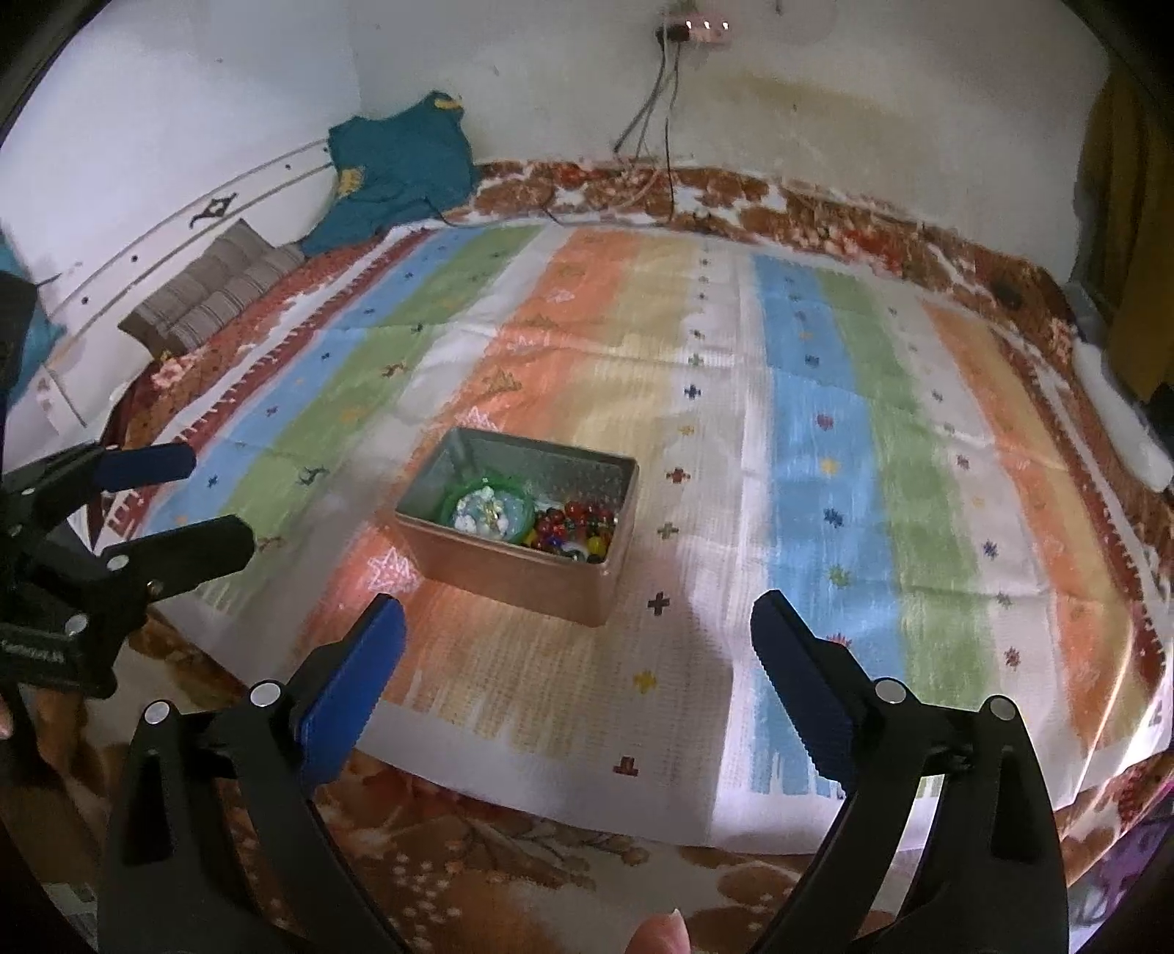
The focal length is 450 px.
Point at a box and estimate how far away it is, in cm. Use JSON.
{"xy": [552, 584], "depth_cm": 25.8}
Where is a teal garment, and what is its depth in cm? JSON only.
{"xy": [413, 166], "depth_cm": 84.8}
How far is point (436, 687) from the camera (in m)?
0.244
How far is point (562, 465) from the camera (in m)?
0.317
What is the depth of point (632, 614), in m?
0.285
